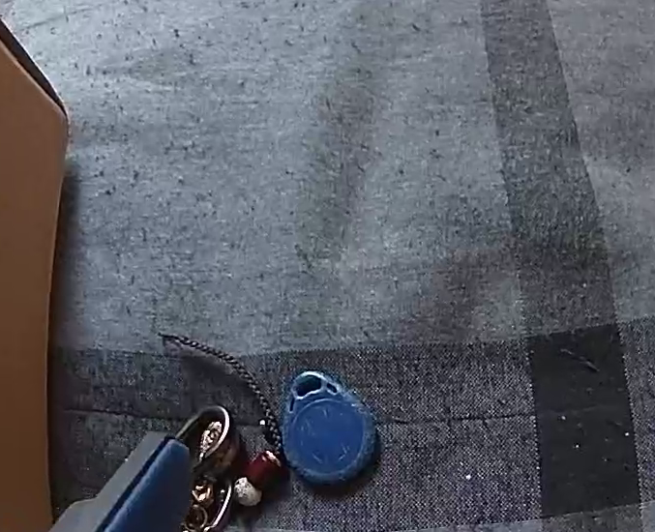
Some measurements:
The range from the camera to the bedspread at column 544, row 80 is 20.1 centimeters.
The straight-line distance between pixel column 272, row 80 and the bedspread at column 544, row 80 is 10.4 centimeters.
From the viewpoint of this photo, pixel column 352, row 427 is 16.4 centimeters away.
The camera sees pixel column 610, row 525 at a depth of 13.6 centimeters.
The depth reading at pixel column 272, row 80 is 22.7 centimeters.
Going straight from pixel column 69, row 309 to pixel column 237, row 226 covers 6.9 centimeters.
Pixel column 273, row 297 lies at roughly 18.9 centimeters from the camera.
